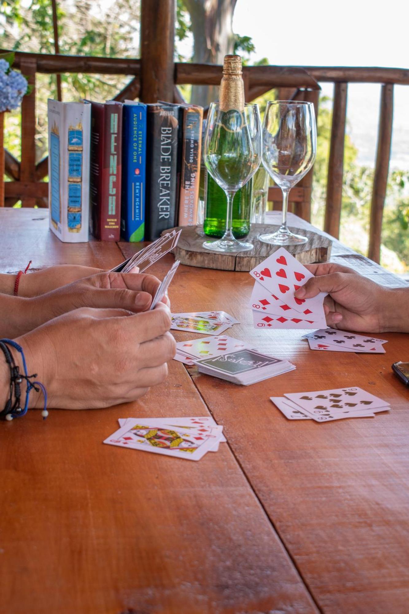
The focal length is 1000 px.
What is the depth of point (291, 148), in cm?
158.5
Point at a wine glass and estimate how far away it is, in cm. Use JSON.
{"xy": [231, 160], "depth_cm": 156.4}
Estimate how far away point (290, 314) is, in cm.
134.2
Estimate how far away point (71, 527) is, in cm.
98.0
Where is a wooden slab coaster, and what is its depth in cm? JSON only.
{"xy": [247, 258], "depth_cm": 159.9}
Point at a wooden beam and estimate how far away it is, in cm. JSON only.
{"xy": [381, 172], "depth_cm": 314.5}
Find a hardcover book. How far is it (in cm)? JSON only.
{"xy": [69, 170], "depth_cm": 172.5}
